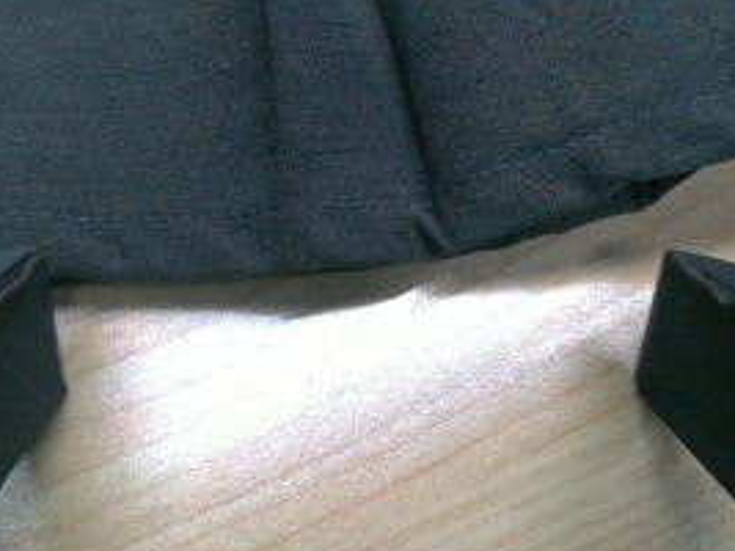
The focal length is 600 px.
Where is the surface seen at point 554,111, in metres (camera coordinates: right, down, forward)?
(0.033, -0.029, 0.109)

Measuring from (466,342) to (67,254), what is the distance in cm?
6.9

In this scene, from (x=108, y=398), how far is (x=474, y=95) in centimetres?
8.2

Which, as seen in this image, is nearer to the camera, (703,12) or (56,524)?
(56,524)

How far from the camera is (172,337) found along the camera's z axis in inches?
3.82

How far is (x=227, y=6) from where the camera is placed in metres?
0.121

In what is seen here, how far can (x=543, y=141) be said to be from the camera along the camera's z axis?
0.107 metres

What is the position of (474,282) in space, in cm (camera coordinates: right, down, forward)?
(1.8, 0.1, 10.6)

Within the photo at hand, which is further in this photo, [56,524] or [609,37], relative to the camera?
[609,37]

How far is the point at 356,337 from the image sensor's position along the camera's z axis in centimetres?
10.0

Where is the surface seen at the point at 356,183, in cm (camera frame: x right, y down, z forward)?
(-0.2, -1.6, 10.4)

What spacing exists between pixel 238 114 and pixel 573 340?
0.236 feet

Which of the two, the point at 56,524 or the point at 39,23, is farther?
the point at 39,23

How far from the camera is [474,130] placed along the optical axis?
0.107 meters

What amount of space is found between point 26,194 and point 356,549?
8.0 cm

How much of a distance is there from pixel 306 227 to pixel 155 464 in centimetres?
4.5

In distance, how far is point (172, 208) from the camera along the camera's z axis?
10.2cm

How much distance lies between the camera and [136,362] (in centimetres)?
9.5

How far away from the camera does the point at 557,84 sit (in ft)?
0.365

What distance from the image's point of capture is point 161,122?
109 mm

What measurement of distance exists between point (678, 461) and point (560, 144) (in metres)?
0.055
